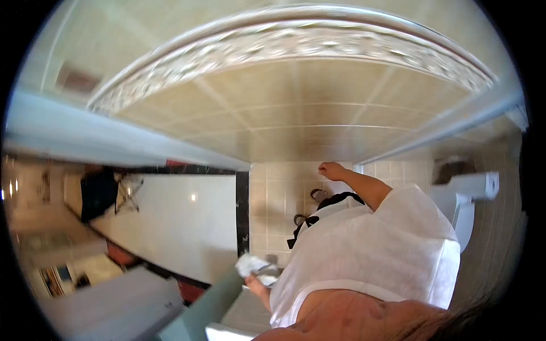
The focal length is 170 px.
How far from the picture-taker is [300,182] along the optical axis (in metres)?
1.363

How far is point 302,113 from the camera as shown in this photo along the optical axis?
408 millimetres

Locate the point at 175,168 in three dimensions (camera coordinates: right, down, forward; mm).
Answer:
(-911, -24, 1560)

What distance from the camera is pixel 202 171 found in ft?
4.994

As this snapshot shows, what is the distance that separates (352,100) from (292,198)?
110.9cm

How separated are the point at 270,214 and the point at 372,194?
105.6cm

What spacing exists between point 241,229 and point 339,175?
43.05 inches

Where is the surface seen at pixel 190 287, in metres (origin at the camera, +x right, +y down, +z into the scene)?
(-0.878, 1.334, 1.526)

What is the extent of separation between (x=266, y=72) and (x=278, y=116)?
19.6 cm

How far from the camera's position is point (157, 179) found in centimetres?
165.3

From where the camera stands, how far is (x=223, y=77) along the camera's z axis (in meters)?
0.247

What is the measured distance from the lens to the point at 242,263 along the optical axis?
0.630 metres

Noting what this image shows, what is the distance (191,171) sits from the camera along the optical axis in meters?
1.552

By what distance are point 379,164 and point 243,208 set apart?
3.907ft

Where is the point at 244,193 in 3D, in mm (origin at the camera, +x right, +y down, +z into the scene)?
(-189, 187, 1432)

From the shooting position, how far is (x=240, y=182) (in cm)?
144.7

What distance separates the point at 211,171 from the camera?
1508 mm

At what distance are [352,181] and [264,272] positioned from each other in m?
0.449
